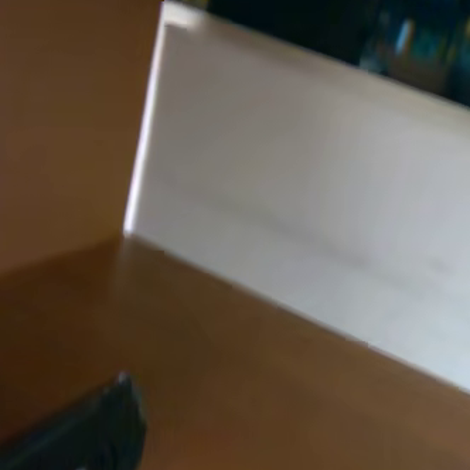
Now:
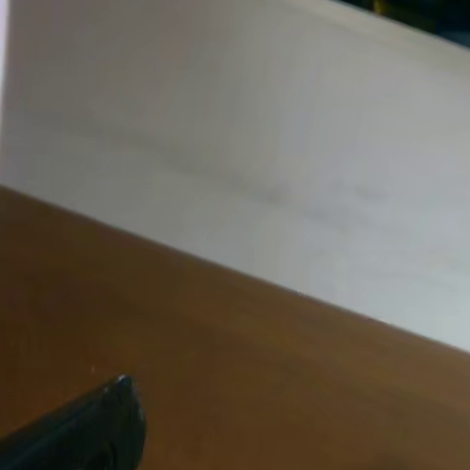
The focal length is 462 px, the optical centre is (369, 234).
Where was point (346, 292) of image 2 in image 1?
[416, 352]
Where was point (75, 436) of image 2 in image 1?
on the gripper
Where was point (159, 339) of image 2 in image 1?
[253, 391]
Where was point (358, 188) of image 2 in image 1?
[433, 260]
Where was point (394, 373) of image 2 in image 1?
[454, 439]
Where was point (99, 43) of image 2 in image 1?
[221, 125]
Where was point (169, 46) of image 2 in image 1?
[276, 129]
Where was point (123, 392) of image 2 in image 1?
on the gripper
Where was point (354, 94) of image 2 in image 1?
[434, 177]
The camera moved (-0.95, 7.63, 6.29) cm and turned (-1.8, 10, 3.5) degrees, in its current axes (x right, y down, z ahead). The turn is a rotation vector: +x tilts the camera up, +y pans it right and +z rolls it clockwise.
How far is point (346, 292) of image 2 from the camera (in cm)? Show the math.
Same point in image 1: (416, 352)
Lens distortion: small
Corrected for the turn = (416, 352) rotated by (1.8, -10, -3.5) degrees = (342, 336)
Shift in y = 336 - 292 = 44 px
Pixels from centre = 336 - 234 = 102 px
Depth = (focal length * move down - pixels from centre * move ahead) / shift = (462 * 7.63 - 102 * 6.29) / 44 = (3525.06 - 641.58) / 44 = 2883.48 / 44 = 65.5 cm
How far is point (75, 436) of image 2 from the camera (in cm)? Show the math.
Same point in image 1: it moves with the camera, so can't triangulate
Depth ≈ 7.3 cm
